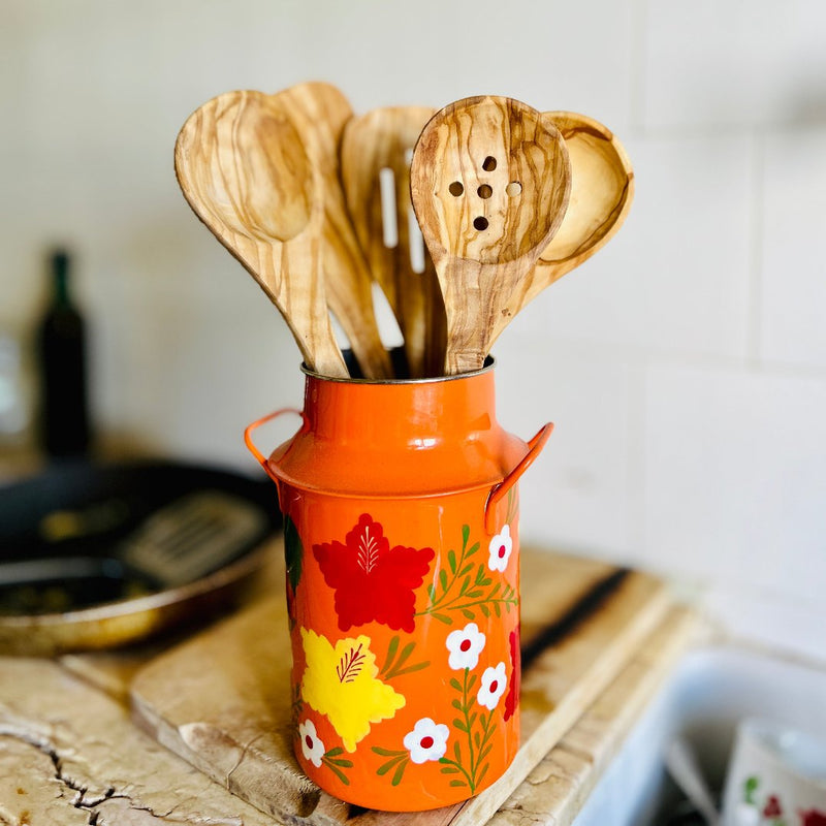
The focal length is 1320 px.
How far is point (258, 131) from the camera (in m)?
0.590
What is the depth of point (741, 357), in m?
0.747
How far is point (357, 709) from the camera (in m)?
0.562
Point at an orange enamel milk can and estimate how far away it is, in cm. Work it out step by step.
Location: (403, 588)
Opposite edges: (400, 380), (409, 807)
Span in the image = sqrt((409 - 400)^2 + (807 - 380)^2) = 427 px
Physical span ≈ 18.1 cm
Depth = focal length * physical span / span in the image = 1320 * 18.1 / 427 = 56.0 cm
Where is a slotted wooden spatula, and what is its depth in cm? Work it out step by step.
Location: (487, 213)
Opposite edges: (471, 370), (498, 97)
Span in the image = sqrt((498 - 471)^2 + (370 - 97)^2) = 274 px
Physical span ≈ 11.2 cm
Depth = focal length * physical span / span in the image = 1320 * 11.2 / 274 = 54.0 cm
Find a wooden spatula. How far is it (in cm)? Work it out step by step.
Location: (336, 223)
Opposite edges: (309, 83), (371, 378)
Span in the image = sqrt((371 - 309)^2 + (378 - 83)^2) = 301 px
Physical span ≈ 14.2 cm
Depth = focal length * physical span / span in the image = 1320 * 14.2 / 301 = 62.3 cm
